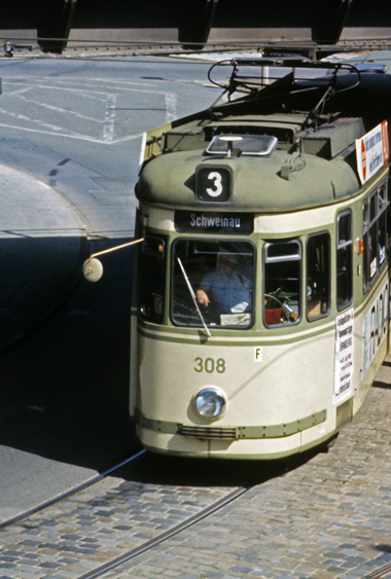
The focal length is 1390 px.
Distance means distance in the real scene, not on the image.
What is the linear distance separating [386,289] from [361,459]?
338 centimetres

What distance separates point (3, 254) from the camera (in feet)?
98.5

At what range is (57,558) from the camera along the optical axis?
40.8 feet

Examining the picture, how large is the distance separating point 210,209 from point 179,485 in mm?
3018

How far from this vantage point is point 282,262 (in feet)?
45.9

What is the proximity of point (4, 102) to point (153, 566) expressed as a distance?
43485mm

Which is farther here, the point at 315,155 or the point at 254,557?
the point at 315,155

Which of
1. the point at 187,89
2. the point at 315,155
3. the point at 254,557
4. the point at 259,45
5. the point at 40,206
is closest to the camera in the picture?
the point at 254,557

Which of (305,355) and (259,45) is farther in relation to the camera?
(259,45)

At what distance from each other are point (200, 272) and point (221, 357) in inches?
35.0

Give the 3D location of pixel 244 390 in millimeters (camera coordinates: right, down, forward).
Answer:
(488, 1008, 13940)

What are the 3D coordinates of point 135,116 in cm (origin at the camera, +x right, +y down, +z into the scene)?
(-217, -625, 4983)

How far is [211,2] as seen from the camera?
17.0 meters

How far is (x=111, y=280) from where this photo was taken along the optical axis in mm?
27842

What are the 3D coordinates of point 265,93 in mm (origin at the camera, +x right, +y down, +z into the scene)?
(919, -2563, 18031)

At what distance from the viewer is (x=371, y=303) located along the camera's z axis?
16.5 m

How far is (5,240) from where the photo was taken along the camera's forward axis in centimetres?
3177

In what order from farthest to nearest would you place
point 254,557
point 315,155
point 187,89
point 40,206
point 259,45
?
point 187,89 → point 40,206 → point 259,45 → point 315,155 → point 254,557

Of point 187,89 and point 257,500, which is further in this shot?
point 187,89

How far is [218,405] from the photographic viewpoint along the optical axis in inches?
550

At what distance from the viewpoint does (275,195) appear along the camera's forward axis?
13711mm

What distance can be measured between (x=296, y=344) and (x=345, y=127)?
9.64 feet

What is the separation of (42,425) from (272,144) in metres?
5.02
